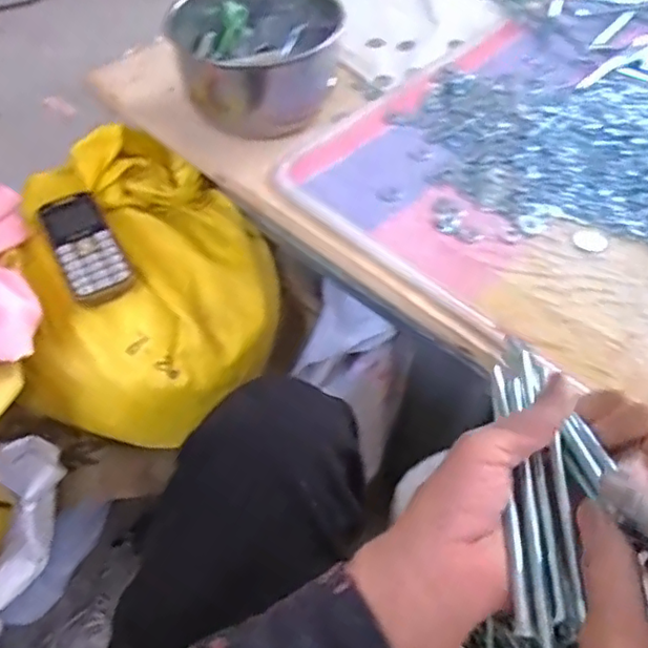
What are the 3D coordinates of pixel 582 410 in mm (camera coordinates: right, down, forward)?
(138, 46, 337)

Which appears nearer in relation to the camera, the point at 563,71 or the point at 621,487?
the point at 621,487

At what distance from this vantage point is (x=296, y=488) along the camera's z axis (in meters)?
0.426

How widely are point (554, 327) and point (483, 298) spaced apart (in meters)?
0.055

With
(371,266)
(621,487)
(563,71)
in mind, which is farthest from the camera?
(563,71)

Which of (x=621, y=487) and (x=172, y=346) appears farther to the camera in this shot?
(x=172, y=346)

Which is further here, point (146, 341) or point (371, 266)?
point (146, 341)

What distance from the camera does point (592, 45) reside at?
70.7 centimetres

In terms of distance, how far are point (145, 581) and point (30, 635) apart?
19.91 inches

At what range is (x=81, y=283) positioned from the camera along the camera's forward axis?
1.818 feet

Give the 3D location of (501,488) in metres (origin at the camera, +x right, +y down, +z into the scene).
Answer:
(0.087, 0.081, 0.309)

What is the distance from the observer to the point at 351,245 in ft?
1.686

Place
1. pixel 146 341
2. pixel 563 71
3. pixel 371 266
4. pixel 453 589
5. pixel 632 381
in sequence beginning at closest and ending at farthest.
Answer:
pixel 453 589 → pixel 632 381 → pixel 371 266 → pixel 146 341 → pixel 563 71

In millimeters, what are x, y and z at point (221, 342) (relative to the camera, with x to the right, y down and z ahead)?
(-97, 18, 582)

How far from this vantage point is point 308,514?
1.402ft

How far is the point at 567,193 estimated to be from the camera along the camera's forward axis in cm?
55.0

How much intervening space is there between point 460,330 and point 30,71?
1.637 meters

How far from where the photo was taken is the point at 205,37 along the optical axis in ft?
2.096

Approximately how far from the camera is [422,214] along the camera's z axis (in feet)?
1.774

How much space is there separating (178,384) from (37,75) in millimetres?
1498

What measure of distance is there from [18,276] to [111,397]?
14.1 centimetres

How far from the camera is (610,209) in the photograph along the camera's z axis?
54.1 cm

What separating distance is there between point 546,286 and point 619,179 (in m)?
0.140
